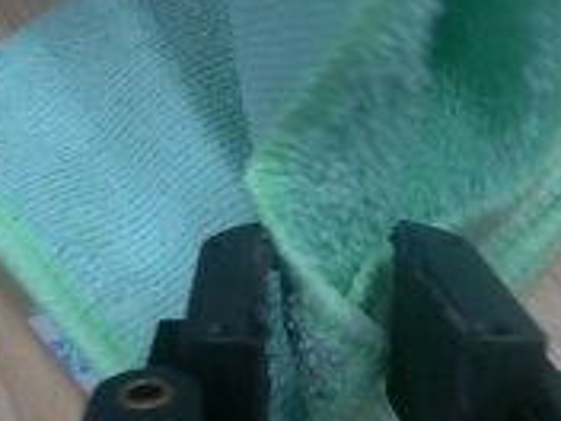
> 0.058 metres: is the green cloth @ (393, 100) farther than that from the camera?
Yes
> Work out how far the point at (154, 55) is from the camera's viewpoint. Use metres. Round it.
0.16
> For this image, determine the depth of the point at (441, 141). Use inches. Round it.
5
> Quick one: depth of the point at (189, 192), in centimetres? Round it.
14
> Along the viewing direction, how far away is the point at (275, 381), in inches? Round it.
4
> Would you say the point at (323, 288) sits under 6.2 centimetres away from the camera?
No
